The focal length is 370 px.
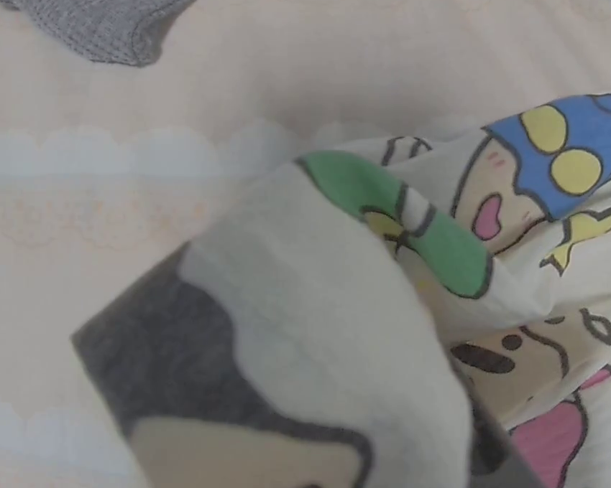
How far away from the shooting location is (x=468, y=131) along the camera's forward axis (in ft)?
0.303

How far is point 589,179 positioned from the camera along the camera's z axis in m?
0.085

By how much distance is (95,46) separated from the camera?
10.1 centimetres

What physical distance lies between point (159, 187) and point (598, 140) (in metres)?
0.124

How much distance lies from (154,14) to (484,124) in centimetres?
10.9

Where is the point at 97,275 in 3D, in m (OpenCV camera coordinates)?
(-0.055, 0.010, 0.098)

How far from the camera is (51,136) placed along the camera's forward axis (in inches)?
4.09

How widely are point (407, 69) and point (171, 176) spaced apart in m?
0.074

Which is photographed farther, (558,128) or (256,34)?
(256,34)

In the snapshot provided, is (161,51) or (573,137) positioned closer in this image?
(573,137)

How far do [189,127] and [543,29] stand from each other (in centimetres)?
11.9

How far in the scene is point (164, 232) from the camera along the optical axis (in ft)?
0.322

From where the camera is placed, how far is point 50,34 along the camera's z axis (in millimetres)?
110

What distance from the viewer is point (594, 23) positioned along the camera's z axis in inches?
3.62

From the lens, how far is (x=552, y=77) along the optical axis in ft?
0.304

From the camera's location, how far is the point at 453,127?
9.3 centimetres

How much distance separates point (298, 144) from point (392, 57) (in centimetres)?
3.9

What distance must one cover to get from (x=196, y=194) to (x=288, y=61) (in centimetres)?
4.6

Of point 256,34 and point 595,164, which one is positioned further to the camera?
point 256,34

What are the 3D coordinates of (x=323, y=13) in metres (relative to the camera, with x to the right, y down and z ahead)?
(0.003, -0.072, 0.103)

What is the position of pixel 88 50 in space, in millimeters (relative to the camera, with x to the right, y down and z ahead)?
(-72, -56, 103)
